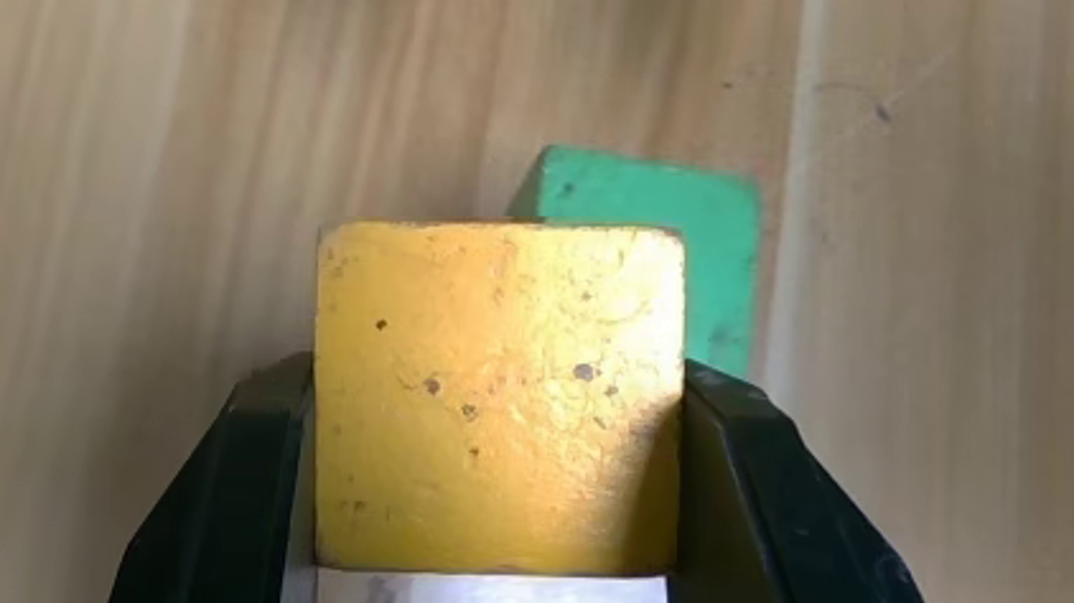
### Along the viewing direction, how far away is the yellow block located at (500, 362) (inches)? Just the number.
4.3

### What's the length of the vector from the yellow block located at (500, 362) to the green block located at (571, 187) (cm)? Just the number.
8.0

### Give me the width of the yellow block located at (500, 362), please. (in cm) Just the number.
3.9

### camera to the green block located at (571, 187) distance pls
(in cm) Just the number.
18.0

